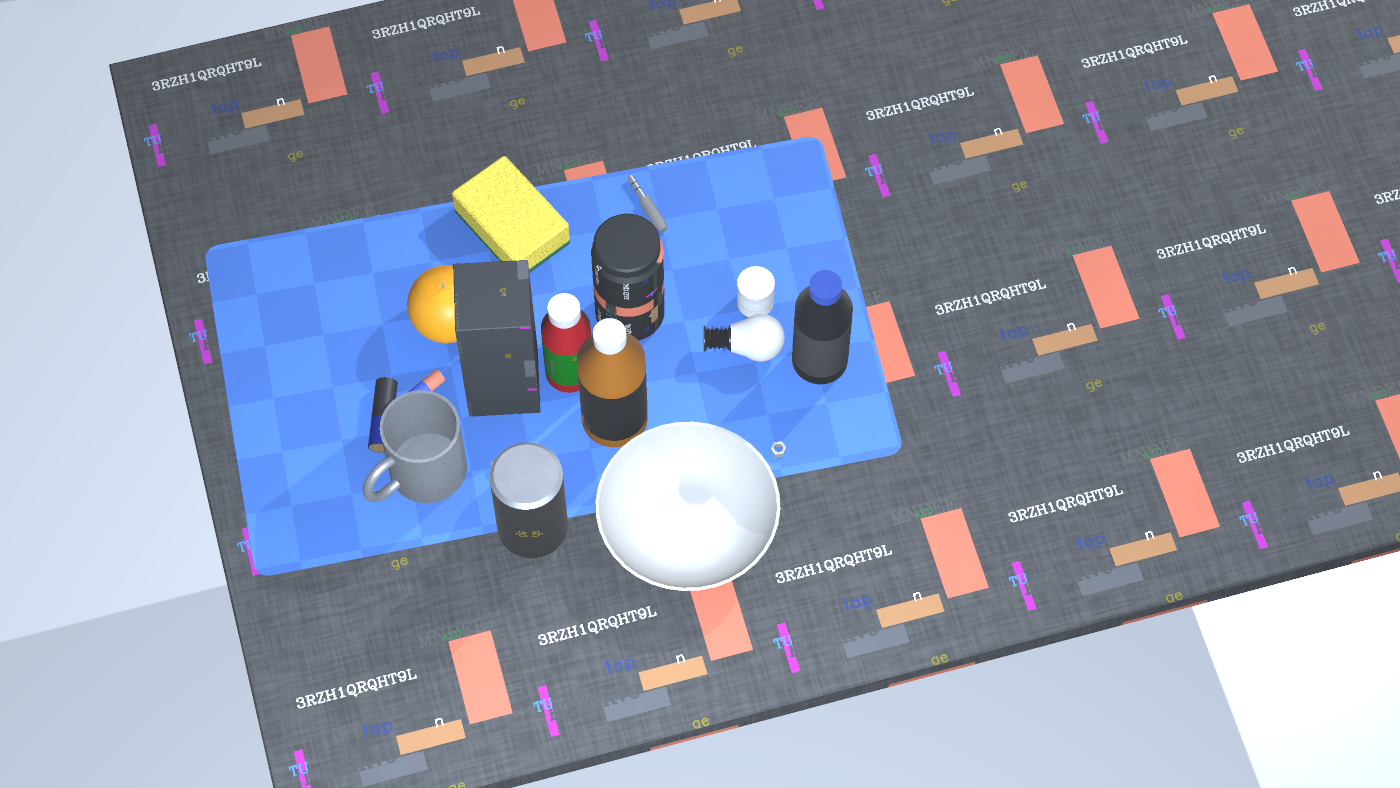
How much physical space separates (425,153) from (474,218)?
11.5cm

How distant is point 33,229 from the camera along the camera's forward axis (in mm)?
3900

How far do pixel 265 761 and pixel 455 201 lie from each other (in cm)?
96.5

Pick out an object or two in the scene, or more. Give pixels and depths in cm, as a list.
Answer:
- bottle (612, 384): 270.8 cm

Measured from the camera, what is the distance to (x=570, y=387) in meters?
2.84

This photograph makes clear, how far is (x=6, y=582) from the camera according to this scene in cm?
368.4

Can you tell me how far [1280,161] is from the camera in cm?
295.8

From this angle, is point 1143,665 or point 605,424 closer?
point 605,424

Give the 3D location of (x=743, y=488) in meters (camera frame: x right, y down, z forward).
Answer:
(0.041, 0.088, 2.789)

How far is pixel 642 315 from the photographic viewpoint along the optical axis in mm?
2822

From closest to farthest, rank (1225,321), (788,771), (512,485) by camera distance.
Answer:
(512,485), (1225,321), (788,771)

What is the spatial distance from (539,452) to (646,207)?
347 millimetres

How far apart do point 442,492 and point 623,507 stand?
16.9 cm

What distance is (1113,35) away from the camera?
3023 millimetres

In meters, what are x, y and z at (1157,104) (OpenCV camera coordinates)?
(0.457, -0.289, 2.987)

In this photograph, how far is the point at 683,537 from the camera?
109.38 inches

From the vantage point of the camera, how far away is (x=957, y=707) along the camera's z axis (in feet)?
11.85

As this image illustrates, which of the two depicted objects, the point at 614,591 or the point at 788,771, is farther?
the point at 788,771
